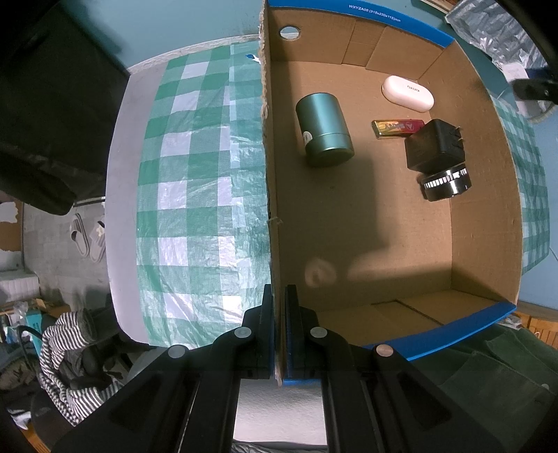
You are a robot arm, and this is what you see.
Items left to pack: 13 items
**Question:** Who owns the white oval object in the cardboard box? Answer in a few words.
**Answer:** Can't tell from the photo

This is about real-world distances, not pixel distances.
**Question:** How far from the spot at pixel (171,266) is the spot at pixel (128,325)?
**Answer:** 10.7 cm

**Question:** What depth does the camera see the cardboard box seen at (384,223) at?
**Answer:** 20.1 cm

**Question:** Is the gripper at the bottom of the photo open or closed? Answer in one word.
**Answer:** Closed

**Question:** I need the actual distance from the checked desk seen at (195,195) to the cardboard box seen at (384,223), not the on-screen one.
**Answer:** 19.4 cm

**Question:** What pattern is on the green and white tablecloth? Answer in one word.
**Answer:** Checked

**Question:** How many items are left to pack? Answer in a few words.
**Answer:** 13 items

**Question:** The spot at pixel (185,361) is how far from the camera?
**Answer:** 6.2 cm

